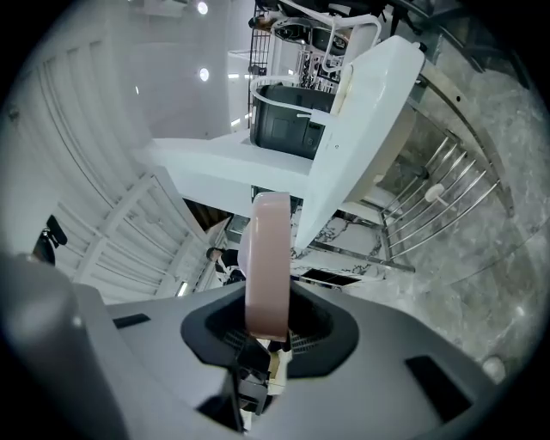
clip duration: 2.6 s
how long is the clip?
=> 2.6 s
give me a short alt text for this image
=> wide-angle gripper view of a pinkish object in a bright indoor space with metal racks.
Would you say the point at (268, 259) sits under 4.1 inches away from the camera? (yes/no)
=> yes
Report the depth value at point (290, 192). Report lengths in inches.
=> 37.8 inches
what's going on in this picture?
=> a fisheye view past a grey gripper shows a pinkish, rounded object in front of it, with white surfaces, a dark bin-like container and metal racks in a bright room.
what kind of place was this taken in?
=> a brightly lit indoor room
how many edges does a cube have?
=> 12 edges
